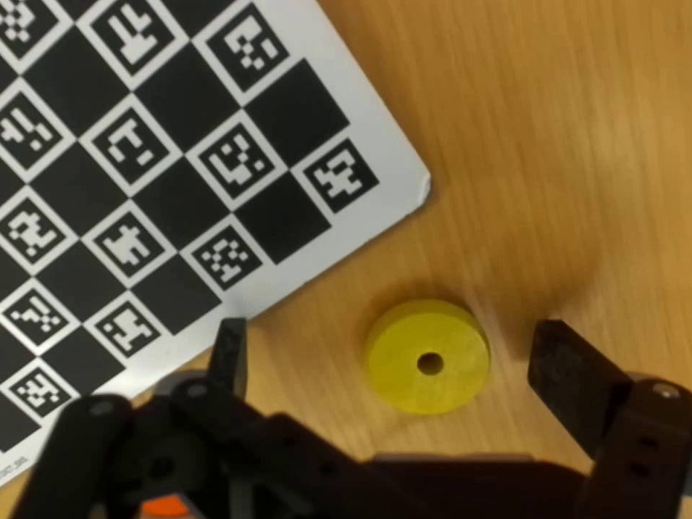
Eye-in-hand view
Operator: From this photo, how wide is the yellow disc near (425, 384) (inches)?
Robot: roughly 1.4 in
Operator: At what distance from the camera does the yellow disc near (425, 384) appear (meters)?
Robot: Close to 0.159 m.
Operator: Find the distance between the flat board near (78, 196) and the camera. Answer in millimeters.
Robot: It's 146 mm away.
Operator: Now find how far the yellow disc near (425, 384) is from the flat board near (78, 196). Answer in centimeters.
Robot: My estimate is 11.3 cm.
